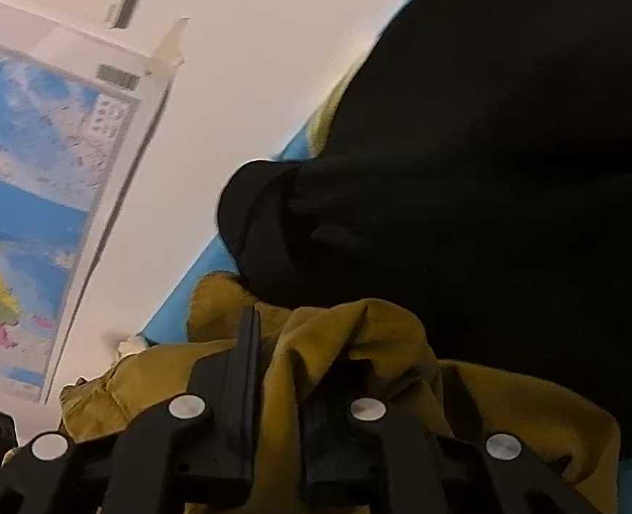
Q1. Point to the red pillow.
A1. I don't see a red pillow.

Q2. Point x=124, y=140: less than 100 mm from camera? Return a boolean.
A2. False

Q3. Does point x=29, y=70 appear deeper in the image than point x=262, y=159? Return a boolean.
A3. False

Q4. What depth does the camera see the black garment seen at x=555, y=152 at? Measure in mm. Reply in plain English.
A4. I'd say 121 mm.

